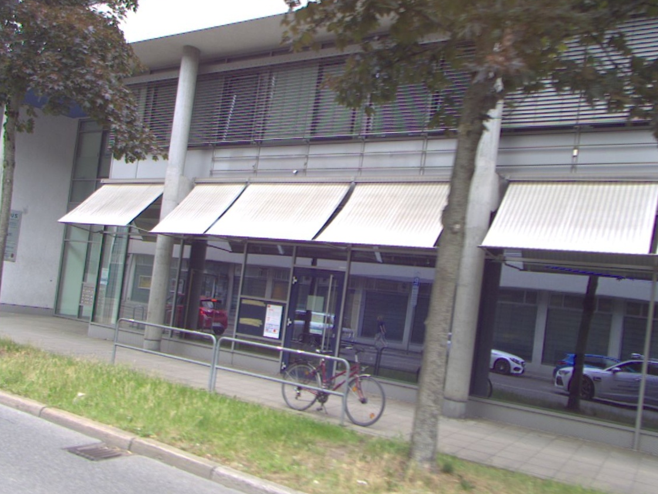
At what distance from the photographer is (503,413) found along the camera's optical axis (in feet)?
31.8

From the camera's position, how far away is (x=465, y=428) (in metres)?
8.75

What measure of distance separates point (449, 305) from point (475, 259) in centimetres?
434

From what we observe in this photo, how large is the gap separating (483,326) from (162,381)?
5.68 metres

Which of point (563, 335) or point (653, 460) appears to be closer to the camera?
point (653, 460)

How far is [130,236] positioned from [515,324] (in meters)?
12.6

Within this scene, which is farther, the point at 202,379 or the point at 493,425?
the point at 202,379

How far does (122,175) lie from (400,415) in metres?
10.4

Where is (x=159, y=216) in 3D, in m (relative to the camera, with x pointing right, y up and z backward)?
(-3.97, 0.68, -13.74)

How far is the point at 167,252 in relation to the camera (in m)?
13.7

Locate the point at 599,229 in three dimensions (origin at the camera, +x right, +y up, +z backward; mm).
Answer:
(3976, 239, -8573)

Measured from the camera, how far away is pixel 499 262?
10.5 m

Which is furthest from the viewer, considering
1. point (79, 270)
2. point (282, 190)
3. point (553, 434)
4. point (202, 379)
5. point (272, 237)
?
point (79, 270)

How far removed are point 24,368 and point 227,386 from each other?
328cm

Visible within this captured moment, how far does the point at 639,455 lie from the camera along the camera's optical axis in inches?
328

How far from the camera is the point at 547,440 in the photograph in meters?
8.57

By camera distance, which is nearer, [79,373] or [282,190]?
[79,373]

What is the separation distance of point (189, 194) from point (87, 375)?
6512 millimetres

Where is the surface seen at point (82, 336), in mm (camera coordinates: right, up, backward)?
(-6621, -2309, -15395)

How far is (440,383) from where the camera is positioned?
17.9 feet

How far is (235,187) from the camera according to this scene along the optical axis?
523 inches

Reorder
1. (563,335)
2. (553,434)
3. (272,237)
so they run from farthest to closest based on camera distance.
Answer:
(563,335) > (272,237) > (553,434)

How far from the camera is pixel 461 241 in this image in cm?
556
